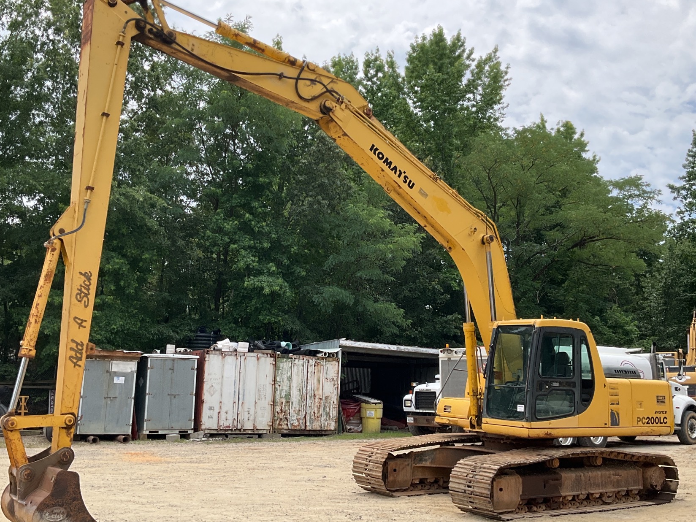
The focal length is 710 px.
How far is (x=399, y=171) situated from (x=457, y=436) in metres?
4.06

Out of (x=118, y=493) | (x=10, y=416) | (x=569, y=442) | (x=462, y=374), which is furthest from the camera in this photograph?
(x=462, y=374)

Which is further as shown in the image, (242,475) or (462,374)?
(462,374)

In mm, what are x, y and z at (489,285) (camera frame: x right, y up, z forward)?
(2027, -350, 10143)

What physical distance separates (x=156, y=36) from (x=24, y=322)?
16872 mm

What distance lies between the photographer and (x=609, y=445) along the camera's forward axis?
18640mm

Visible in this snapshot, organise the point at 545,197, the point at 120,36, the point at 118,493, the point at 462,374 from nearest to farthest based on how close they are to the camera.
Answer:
the point at 120,36 → the point at 118,493 → the point at 462,374 → the point at 545,197

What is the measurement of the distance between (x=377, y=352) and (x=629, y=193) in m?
19.3

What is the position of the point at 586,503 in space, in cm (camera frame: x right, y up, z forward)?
(319, -325, 949)

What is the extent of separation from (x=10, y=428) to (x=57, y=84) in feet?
66.5

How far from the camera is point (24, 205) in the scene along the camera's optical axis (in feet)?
72.8

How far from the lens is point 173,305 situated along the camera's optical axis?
1027 inches

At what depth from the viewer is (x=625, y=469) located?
9.81 metres

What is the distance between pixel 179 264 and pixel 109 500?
17.4m

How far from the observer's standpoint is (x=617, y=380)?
9.86 meters

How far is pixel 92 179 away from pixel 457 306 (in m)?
26.6

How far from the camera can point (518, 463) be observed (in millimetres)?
8409

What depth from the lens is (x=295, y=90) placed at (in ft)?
30.5

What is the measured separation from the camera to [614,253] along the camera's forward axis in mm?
31047

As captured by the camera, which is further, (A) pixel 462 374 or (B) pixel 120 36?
(A) pixel 462 374

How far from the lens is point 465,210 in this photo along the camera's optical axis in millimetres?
10291

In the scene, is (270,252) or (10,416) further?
(270,252)

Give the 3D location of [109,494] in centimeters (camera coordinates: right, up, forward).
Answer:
(-325, -319, 958)
